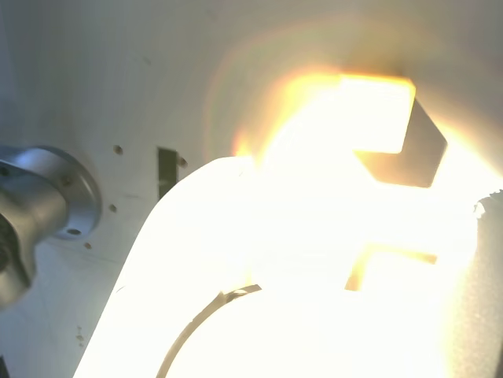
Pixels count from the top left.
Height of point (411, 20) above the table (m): 0.000
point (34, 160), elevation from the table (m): 0.015
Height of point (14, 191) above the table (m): 0.055
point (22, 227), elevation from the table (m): 0.073
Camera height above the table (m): 0.242
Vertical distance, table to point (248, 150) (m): 0.000
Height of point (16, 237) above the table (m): 0.080
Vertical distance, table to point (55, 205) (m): 0.035
